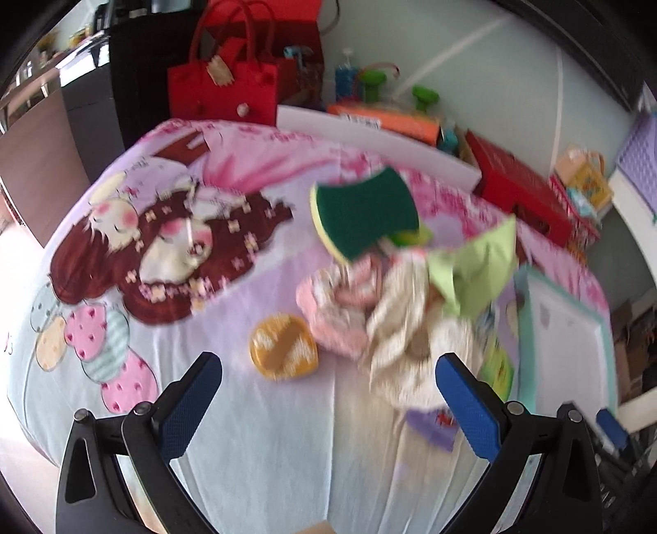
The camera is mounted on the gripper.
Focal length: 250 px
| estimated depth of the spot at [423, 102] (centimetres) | 51 |
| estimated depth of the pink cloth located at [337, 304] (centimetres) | 20 |
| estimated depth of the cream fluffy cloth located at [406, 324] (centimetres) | 16 |
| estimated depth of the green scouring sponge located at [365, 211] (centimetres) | 22 |
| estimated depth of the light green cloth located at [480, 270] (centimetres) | 20 |
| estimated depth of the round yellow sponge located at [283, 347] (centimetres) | 18 |
